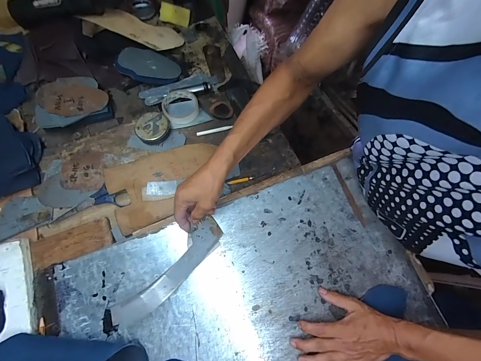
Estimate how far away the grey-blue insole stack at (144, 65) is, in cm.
62.8
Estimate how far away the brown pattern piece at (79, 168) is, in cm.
51.5
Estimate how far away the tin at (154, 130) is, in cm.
54.9
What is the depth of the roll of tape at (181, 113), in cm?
57.0
